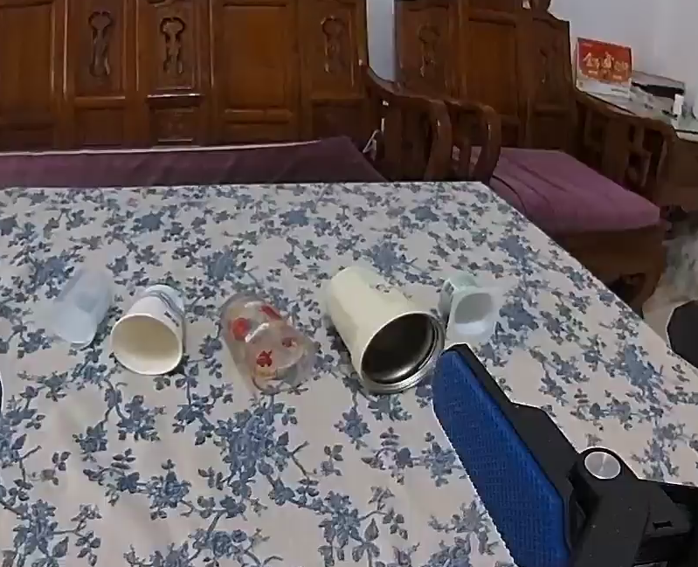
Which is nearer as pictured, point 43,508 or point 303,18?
point 43,508

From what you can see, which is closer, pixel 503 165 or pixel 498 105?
pixel 503 165

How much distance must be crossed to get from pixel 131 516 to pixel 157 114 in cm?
133.4

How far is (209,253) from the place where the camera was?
73.0cm

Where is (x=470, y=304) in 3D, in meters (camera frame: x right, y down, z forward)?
(0.143, 0.027, 0.618)

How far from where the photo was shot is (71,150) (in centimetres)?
137.9

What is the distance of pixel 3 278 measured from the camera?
1.955ft

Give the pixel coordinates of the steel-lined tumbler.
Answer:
(386, 330)

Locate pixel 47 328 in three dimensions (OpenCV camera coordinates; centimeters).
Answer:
(-33.2, 6.0, 53.4)

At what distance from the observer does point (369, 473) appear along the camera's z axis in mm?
444

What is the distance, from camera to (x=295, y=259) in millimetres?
750

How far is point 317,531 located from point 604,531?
14.13 inches

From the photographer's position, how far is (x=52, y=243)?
0.69 m

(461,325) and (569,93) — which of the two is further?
(569,93)

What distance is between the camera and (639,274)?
57.77 inches

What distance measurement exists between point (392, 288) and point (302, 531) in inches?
10.38

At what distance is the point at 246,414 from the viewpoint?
486 mm

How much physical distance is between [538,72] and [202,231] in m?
1.47

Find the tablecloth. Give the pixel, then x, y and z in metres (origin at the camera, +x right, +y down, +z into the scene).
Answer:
(220, 527), at (-0.088, 0.190, 0.376)
